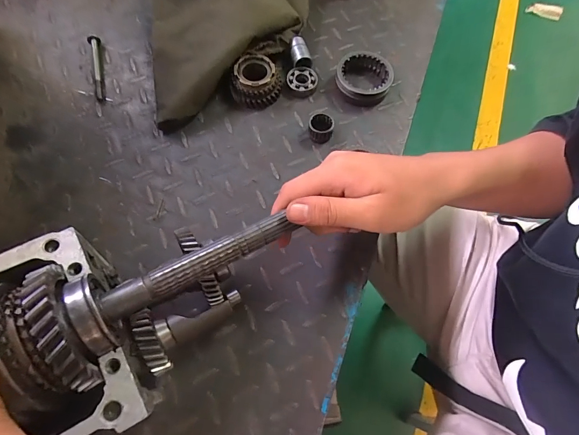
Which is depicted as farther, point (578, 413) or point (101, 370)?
point (578, 413)

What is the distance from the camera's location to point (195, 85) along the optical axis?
0.372 meters

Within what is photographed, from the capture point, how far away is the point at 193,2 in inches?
16.97

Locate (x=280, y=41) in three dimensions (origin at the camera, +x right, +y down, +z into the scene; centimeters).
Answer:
(-1.2, -22.3, 41.5)

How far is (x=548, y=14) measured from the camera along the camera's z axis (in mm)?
1558

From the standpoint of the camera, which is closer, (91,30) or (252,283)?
(252,283)

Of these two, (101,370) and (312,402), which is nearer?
(101,370)

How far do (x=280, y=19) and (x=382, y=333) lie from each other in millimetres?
826

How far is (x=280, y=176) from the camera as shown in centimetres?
37.3

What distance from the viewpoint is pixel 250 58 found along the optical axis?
0.401 meters

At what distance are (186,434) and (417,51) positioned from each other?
0.521 m

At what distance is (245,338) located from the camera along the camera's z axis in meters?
0.304

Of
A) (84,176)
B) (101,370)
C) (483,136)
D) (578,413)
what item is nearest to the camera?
(101,370)

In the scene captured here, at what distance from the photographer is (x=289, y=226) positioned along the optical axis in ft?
0.828

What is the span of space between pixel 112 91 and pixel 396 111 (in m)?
0.361

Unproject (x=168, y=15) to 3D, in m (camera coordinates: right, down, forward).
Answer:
(-0.158, -0.264, 0.429)

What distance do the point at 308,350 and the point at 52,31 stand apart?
0.543m

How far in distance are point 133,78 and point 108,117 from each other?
0.220 feet

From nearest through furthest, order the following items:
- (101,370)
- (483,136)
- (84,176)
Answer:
(101,370) < (84,176) < (483,136)

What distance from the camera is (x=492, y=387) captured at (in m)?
0.380

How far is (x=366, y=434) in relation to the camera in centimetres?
86.3

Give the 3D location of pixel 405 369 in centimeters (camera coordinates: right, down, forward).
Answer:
(32.1, 42.1, 90.7)

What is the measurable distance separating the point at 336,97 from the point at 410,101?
9.6 cm
